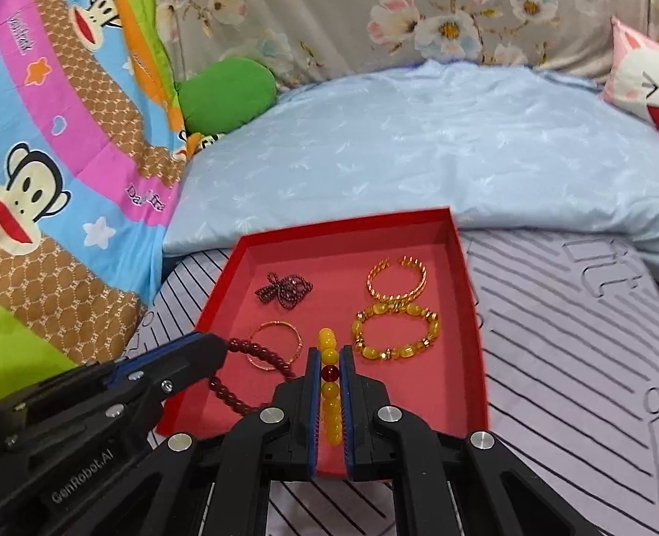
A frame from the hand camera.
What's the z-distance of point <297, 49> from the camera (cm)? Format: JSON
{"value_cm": 81.2}
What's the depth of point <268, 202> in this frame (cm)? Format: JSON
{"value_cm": 41.0}
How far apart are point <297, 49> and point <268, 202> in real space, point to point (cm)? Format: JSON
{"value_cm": 76.6}
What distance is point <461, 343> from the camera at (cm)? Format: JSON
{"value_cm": 22.1}
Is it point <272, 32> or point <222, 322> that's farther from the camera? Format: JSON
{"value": "point <272, 32>"}
